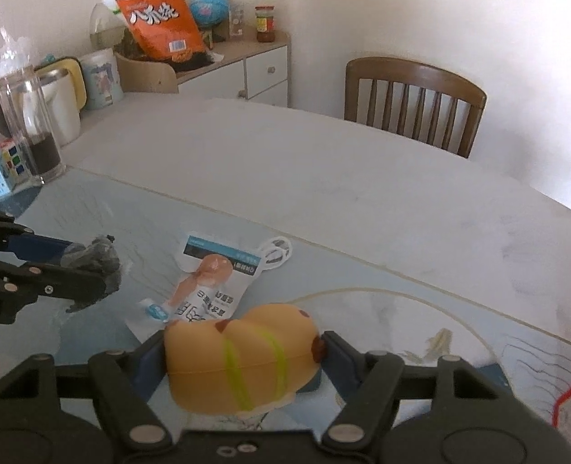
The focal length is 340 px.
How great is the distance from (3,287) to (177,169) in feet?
1.06

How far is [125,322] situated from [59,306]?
78 mm

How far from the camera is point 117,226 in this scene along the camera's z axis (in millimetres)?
328

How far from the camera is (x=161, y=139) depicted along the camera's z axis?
486 mm

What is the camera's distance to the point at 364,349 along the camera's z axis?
0.23 metres

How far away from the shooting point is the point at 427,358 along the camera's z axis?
22.6 centimetres

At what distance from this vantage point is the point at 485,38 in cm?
76.8

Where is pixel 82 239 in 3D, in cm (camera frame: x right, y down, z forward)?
(-21.2, 0.5, 31.0)

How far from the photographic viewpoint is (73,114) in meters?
0.48

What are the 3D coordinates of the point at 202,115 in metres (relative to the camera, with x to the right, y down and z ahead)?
(-0.139, -0.203, 0.550)

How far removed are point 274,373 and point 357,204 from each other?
271mm

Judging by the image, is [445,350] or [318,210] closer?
[445,350]

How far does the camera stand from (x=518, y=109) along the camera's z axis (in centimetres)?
84.1

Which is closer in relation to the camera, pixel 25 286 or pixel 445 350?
pixel 25 286

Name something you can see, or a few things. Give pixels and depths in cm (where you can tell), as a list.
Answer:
- small cube box (2, 169): 36.6 cm
- glass jar (29, 130)

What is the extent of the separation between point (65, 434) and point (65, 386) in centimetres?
3.0

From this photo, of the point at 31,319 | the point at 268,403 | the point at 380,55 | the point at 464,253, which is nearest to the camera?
the point at 268,403

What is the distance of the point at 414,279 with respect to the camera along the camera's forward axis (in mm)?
286
